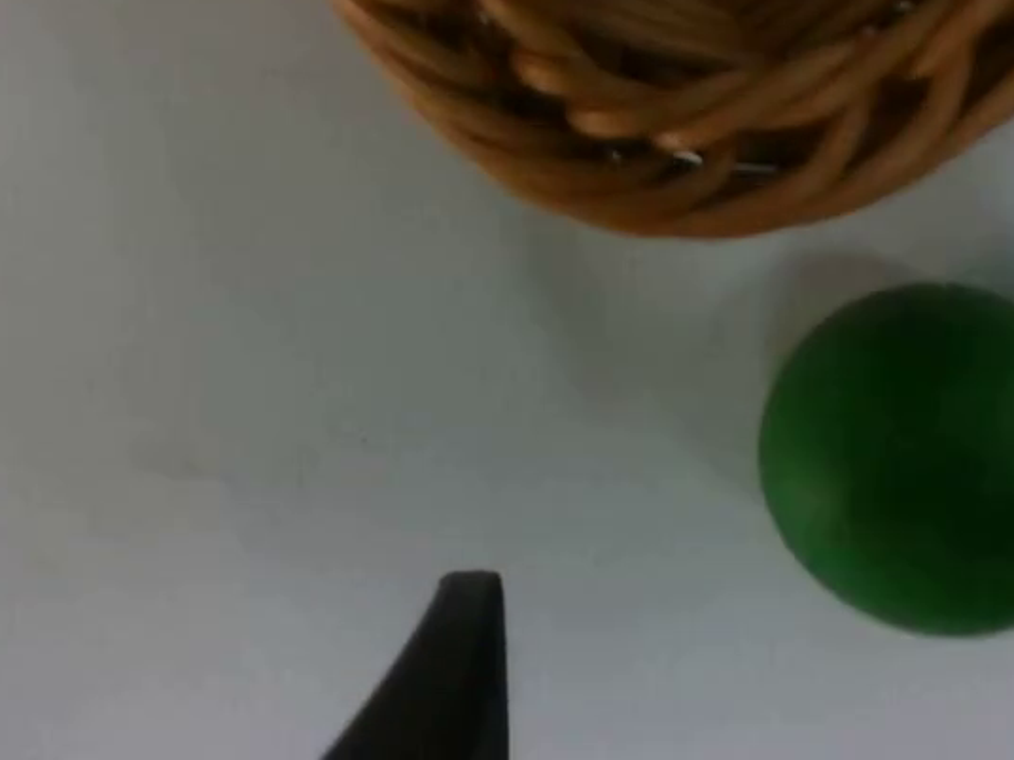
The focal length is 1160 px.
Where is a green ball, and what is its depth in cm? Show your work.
Position in the image: (944, 456)
Endpoints: (942, 284), (942, 634)
Apparent span = 634 - 284 = 350 px
Real span: about 4.3 cm
Depth = focal length * real span / apparent span = 1160 * 4.3 / 350 = 14.3 cm
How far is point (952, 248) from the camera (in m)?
0.163
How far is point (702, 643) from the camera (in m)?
0.169
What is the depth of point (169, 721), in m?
0.169
